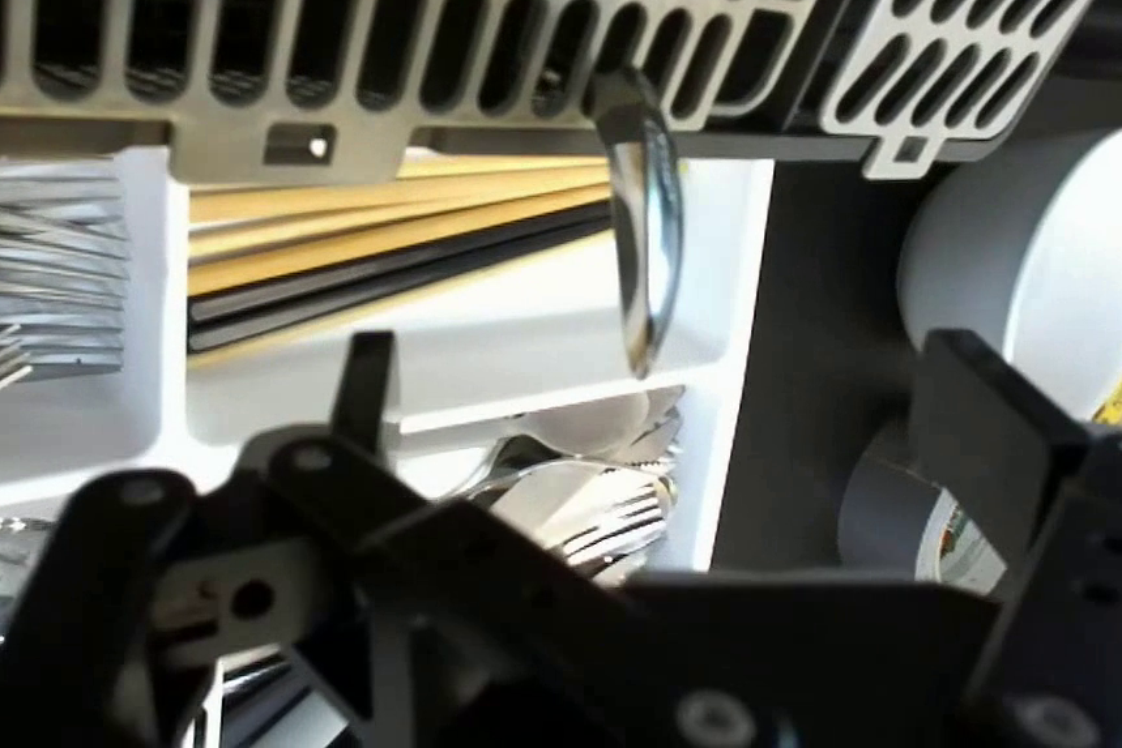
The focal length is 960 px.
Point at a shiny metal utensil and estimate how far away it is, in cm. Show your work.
Position in the image: (644, 175)
Opposite edges: (614, 226), (683, 215)
Span in the image = √((683 - 614)² + (226 - 215)²) = 70 px
Physical span ≈ 1.1 cm
Distance = focal length × physical span / span in the image = 960 × 1.1 / 70 = 15.1 cm
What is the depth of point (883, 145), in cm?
25.1
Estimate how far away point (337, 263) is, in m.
0.311
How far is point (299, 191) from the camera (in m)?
0.296
